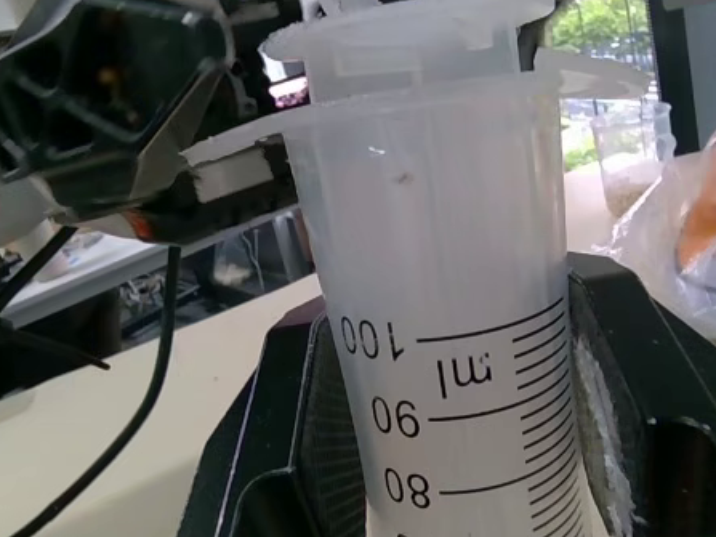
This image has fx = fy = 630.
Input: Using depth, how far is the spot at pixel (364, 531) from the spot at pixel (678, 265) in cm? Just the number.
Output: 32.7
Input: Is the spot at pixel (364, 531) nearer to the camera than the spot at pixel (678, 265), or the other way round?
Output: spot at pixel (364, 531)
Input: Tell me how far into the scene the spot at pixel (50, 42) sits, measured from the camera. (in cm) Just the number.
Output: 10.1
